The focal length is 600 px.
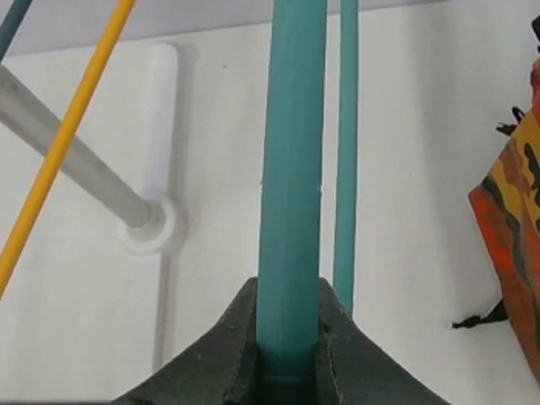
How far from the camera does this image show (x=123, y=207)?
475 millimetres

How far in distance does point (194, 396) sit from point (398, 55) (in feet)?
1.774

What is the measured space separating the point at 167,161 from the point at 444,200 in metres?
0.250

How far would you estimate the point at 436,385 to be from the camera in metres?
0.466

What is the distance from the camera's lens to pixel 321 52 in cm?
11.0

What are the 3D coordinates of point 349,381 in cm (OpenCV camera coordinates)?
(1.1, 2.5, 8.4)

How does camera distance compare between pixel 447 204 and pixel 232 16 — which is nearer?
pixel 447 204

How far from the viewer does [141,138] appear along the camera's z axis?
1.933 feet

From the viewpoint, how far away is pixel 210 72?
603 millimetres

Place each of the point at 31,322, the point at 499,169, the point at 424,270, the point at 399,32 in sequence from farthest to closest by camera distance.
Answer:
the point at 399,32, the point at 31,322, the point at 424,270, the point at 499,169

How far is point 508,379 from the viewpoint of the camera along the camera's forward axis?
457 mm

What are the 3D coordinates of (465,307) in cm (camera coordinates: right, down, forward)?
(16.0, 8.6, 48.3)

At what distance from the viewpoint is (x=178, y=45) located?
2.038ft

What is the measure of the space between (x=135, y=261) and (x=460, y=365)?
0.284 metres

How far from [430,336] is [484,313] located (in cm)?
4.8

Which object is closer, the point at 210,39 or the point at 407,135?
the point at 407,135

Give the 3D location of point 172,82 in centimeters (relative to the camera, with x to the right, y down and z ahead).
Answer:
(-9.3, -11.6, 58.7)

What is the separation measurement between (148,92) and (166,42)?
0.071 m

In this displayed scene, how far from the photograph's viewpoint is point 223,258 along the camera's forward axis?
533mm

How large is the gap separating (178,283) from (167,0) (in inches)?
10.60

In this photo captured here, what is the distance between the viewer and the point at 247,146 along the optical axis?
1.863ft

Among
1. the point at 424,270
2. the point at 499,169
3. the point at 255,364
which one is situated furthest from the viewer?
the point at 424,270

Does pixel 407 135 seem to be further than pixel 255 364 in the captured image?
Yes
